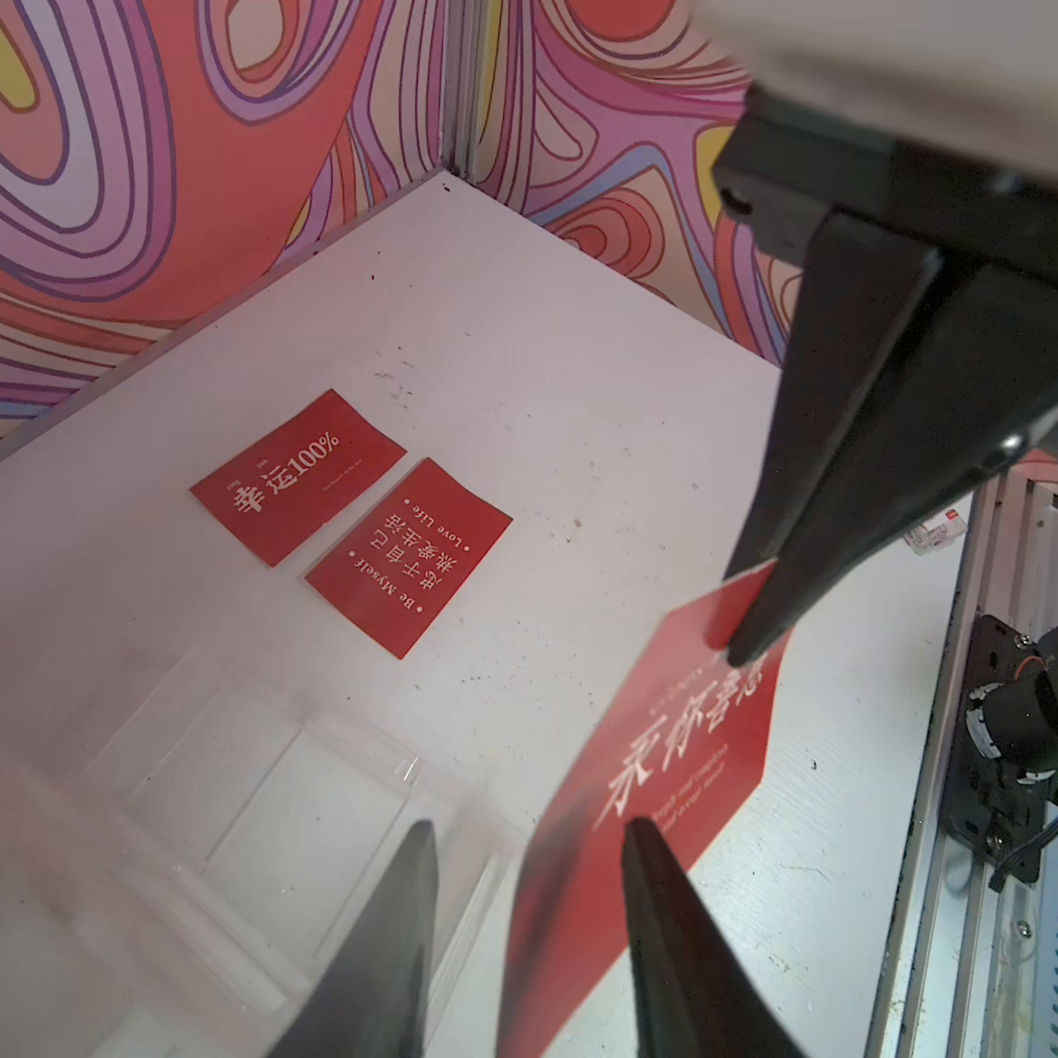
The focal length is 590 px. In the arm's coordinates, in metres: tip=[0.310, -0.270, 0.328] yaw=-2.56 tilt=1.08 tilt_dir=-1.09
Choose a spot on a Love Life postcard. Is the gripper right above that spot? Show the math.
Love Life postcard: pixel (407, 557)
Where the gripper would land: (528, 858)
Offset right in the image ≈ -0.044 m
Offset up in the image ≈ 0.232 m
Image right, in the arm's axes = (cos(yaw), sin(yaw)) = (cos(-2.56), sin(-2.56)) = (-0.836, -0.549)
Image up, in the arm's axes = (-sin(yaw), cos(yaw)) = (0.549, -0.836)
Move = offset right × image right + offset up × image up = -0.044 × (-0.836, -0.549) + 0.232 × (0.549, -0.836) = (0.164, -0.170) m
New position = tip + move = (0.310, -0.270) + (0.164, -0.170) = (0.474, -0.440) m
Distance to move = √(0.164² + (-0.170)²) = 0.236 m
Lined up (within 0.02 m)? 0.236 ≥ 0.02, so no
